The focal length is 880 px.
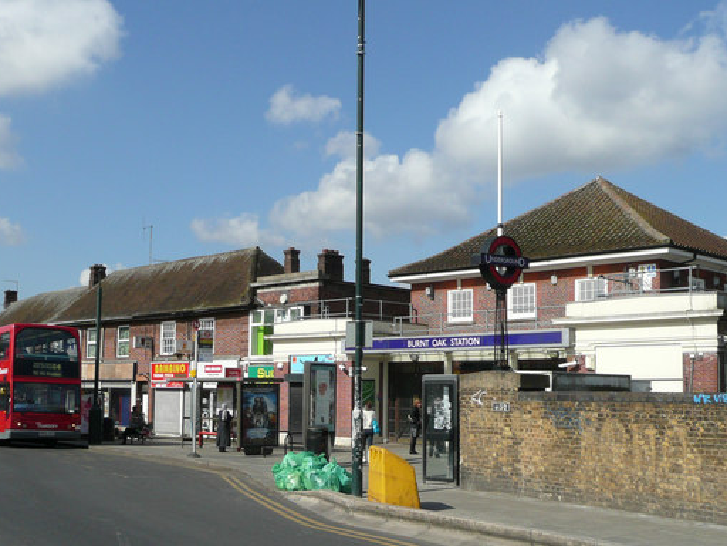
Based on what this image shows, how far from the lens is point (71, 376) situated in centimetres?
3191

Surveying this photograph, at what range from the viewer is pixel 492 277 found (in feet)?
63.0

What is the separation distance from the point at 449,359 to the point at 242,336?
14056mm

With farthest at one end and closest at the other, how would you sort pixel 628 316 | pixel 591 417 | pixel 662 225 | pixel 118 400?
pixel 118 400 → pixel 662 225 → pixel 628 316 → pixel 591 417

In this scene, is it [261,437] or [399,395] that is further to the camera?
[399,395]

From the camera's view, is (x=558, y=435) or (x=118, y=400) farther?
(x=118, y=400)

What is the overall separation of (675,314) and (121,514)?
16.7 metres

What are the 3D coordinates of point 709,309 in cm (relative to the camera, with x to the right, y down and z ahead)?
(953, 100, 2407)

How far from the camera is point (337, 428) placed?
34456mm

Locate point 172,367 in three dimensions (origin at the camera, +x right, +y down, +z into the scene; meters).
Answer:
(-9.34, 4.62, 43.08)

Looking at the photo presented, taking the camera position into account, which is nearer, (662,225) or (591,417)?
(591,417)

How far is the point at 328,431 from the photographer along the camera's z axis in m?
22.6

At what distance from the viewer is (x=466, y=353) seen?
30217 mm

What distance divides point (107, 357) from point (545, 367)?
28.8 meters

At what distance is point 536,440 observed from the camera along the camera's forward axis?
1603cm

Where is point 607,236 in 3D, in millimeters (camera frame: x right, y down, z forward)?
(8225, -1222, 29539)

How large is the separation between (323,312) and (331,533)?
79.0 ft

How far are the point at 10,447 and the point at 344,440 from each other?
12.3 meters

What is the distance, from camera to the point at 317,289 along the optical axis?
38346mm

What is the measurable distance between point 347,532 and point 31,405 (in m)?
21.4

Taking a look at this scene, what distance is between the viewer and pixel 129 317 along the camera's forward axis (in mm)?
47784

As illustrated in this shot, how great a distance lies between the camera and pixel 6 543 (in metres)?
11.4

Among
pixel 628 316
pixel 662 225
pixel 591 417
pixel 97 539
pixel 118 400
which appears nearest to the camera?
pixel 97 539
